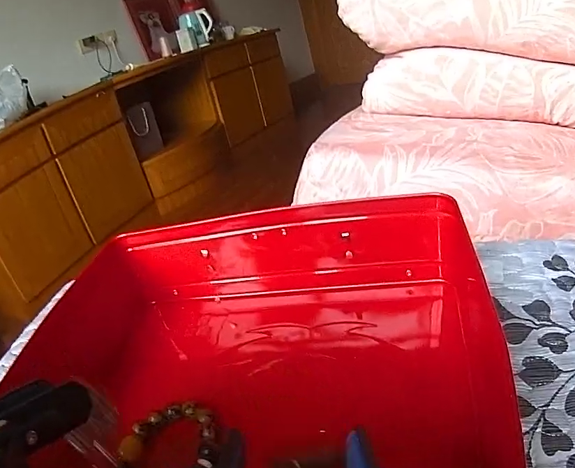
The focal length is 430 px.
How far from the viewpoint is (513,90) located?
0.696 meters

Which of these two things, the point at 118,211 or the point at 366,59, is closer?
the point at 118,211

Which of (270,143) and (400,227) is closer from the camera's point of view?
(400,227)

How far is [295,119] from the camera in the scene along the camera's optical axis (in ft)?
9.774

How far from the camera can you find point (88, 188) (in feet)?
5.271

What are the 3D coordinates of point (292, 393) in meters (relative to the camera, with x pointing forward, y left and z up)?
(0.231, -0.002, -0.090)

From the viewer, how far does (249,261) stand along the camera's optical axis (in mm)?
308

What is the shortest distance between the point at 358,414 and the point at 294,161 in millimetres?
2042

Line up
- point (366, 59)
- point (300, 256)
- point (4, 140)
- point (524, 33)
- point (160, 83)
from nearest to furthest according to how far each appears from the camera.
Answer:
point (300, 256), point (524, 33), point (4, 140), point (160, 83), point (366, 59)

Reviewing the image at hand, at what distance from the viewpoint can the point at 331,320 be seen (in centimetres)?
27.8

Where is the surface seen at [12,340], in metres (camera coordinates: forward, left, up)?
(1.336, 1.038, -0.341)

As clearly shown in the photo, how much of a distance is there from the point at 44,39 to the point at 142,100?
0.657 metres

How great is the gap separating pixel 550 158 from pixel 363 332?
1.772 ft

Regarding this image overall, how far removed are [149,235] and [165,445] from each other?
0.157 metres

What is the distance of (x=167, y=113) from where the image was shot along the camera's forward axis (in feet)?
7.408

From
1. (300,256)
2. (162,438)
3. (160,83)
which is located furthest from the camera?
(160,83)

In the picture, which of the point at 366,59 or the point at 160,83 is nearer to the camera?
the point at 160,83

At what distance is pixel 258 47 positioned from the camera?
2.557 meters

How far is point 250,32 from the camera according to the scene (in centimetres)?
254.2

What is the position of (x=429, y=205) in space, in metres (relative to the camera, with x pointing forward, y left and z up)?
(0.259, -0.088, 0.020)

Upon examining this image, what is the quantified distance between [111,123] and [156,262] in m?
1.592

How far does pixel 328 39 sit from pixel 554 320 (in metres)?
4.047

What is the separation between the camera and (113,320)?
293mm
